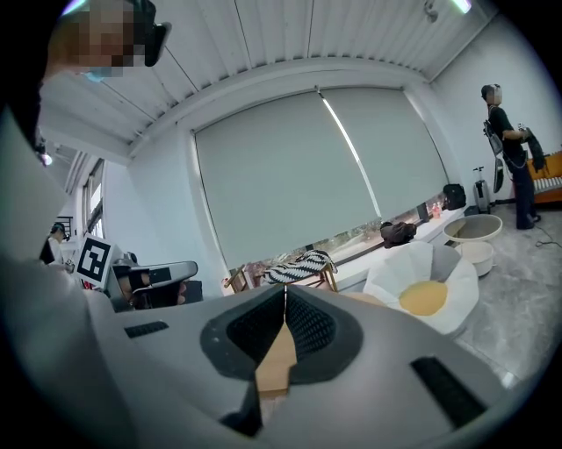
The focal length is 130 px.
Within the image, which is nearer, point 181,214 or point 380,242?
point 181,214

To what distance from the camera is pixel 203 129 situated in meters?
1.382

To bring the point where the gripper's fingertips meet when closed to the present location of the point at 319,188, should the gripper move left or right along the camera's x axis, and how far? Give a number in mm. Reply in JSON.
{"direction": "right", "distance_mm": 337}

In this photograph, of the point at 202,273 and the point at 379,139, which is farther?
the point at 379,139

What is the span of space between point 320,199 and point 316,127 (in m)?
0.861

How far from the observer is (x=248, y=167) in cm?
135.0

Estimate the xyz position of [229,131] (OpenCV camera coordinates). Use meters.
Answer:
(-0.695, -1.102, 1.362)

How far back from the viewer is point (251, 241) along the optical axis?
1.340 metres

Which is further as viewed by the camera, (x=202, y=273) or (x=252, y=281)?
(x=202, y=273)

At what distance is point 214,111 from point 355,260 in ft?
8.093

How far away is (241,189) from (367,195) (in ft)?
4.434

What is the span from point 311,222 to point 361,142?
113.3cm

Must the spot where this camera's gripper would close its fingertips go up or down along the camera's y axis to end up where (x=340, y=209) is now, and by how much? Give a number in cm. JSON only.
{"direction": "up", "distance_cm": 19.0}

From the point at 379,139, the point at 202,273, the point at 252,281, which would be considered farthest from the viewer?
the point at 379,139

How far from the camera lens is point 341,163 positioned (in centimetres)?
131.4

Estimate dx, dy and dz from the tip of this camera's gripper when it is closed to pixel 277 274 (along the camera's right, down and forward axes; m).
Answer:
(-0.051, 0.289, 0.726)

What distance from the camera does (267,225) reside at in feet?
4.378

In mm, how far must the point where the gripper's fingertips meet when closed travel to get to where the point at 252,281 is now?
854

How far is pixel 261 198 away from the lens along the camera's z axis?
1.341 metres

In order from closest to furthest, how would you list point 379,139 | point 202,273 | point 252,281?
point 252,281, point 202,273, point 379,139

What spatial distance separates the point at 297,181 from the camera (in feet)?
4.353

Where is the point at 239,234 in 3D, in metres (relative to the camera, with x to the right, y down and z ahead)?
(-0.499, 0.127, 1.348)

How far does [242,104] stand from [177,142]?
0.926 metres

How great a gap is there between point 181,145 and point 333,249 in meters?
2.195

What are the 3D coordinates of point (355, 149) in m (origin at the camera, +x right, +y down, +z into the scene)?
(0.778, -0.834, 1.311)

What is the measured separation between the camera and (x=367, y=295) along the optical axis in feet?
2.236

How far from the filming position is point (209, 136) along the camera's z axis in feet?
4.517
